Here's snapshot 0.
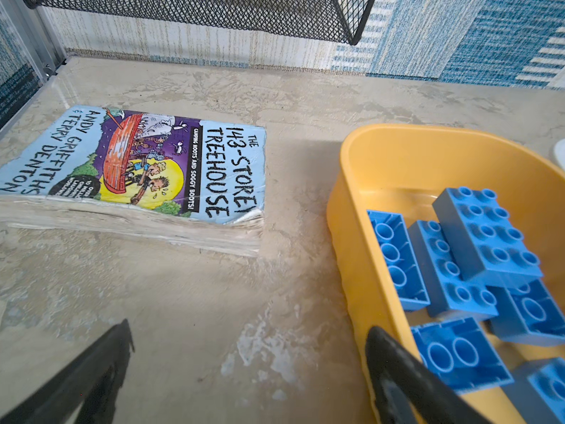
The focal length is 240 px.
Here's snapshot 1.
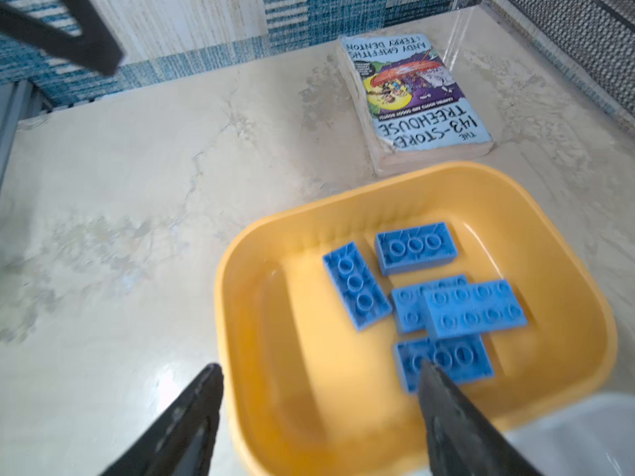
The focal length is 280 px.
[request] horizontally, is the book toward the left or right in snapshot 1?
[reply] right
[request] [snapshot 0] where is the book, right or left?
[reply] left
